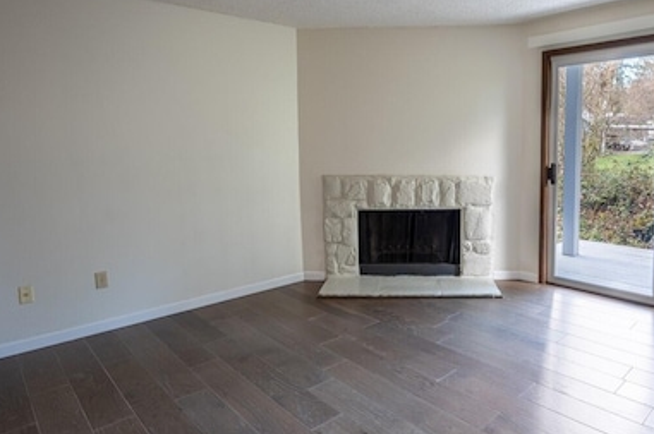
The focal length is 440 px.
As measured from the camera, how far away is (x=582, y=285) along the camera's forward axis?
348cm

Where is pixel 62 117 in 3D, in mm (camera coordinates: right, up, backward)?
(-1658, 666, -3174)

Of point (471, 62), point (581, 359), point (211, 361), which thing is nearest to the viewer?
point (581, 359)

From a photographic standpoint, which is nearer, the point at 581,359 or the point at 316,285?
the point at 581,359

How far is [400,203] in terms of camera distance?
4.00 m

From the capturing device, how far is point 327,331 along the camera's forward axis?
3138 millimetres

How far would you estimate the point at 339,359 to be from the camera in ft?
8.94

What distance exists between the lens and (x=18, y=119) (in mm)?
3057

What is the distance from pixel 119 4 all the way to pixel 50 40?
0.49 meters

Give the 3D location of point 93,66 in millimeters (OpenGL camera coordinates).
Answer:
(-1517, 1035, -3225)

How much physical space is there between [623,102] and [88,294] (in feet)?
13.8

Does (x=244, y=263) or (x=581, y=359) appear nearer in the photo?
(x=581, y=359)

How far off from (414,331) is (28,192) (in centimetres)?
262

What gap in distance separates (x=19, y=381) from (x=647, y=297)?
416 centimetres

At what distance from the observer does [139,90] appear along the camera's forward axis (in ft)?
11.2

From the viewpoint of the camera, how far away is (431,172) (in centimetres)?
394

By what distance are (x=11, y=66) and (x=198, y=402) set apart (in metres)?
2.31

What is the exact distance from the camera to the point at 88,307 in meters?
3.40

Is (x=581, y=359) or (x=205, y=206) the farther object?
(x=205, y=206)

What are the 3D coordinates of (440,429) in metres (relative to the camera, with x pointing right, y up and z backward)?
(0.53, -0.95, -1.97)

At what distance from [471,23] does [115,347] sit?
142 inches

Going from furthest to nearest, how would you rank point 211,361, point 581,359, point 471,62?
point 471,62, point 211,361, point 581,359

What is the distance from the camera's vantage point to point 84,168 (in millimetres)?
3289
